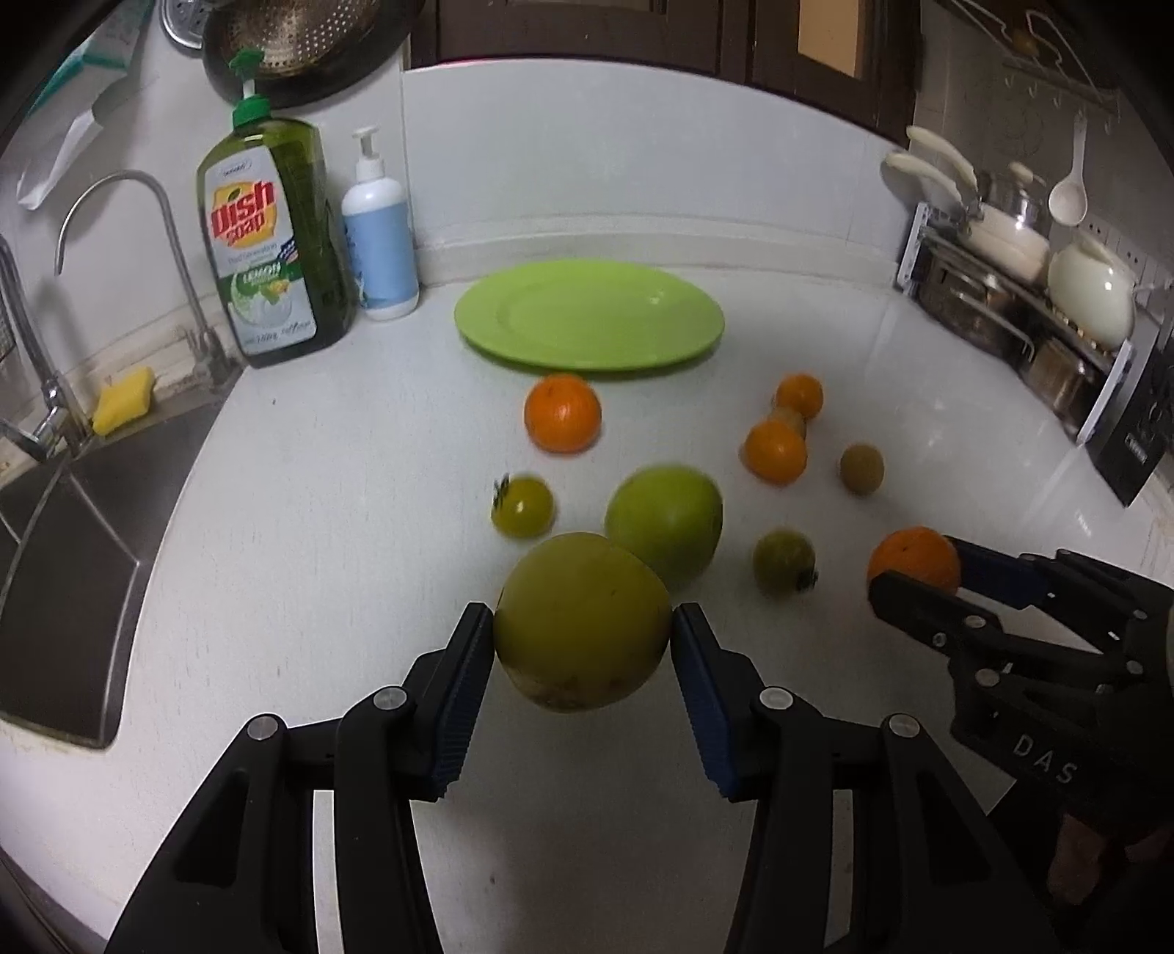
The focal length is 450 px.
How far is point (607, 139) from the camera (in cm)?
36.1
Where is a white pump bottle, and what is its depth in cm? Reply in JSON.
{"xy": [380, 235], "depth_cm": 30.5}
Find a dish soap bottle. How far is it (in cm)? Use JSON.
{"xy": [272, 235], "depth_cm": 24.3}
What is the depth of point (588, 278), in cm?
40.4
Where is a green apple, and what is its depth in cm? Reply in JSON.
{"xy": [665, 525], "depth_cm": 16.2}
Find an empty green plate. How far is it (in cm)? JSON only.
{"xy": [588, 316], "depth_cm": 35.4}
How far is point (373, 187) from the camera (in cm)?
27.9
